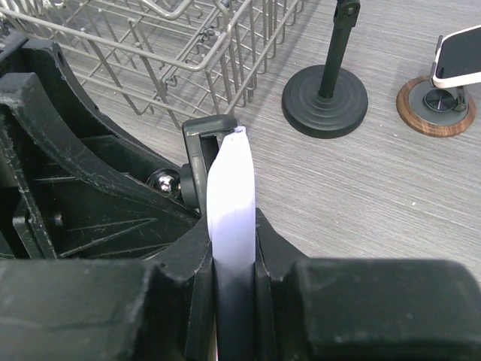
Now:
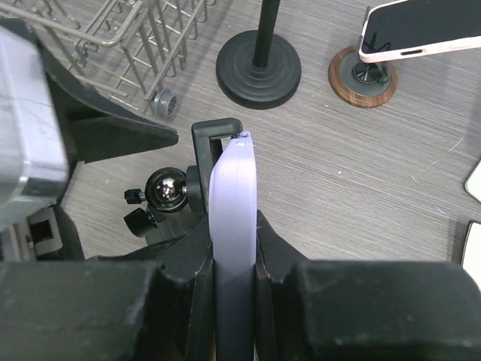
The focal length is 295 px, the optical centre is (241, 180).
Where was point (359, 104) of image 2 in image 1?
[433, 133]
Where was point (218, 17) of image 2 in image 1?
[284, 55]
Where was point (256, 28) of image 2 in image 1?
[321, 62]
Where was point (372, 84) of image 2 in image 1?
[446, 113]
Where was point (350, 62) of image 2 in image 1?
[420, 91]
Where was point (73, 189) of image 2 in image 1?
hidden
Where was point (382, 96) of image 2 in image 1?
[460, 125]
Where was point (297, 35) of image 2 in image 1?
[362, 69]
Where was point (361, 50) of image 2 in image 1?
[435, 76]
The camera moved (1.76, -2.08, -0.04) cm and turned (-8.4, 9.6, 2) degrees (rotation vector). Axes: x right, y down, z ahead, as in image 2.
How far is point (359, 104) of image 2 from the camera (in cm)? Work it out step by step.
Same point in image 1: (433, 133)
Lens distortion: small
Corrected for the turn = (433, 133) rotated by (8.4, -9.6, -2) degrees = (372, 88)
Parallax in y = 88 - 104 = -16 px
Pixels from centre = 88 - 180 = -92 px
Depth = (focal length * move down - pixels from centre * move ahead) / parallax = (295 * (-2.08) - (-92) * (-0.04)) / (-16) = (-613.6 - 3.68) / (-16) = -617.28 / (-16) = 38.6 cm
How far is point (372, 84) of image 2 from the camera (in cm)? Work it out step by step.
Same point in image 1: (446, 113)
Lens distortion: small
Corrected for the turn = (446, 113) rotated by (8.4, -9.6, -2) degrees = (384, 68)
Parallax in y = 68 - 84 = -16 px
Pixels from centre = 68 - 180 = -112 px
Depth = (focal length * move down - pixels from centre * move ahead) / parallax = (295 * (-2.08) - (-112) * (-0.04)) / (-16) = (-613.6 - 4.48) / (-16) = -618.08 / (-16) = 38.6 cm
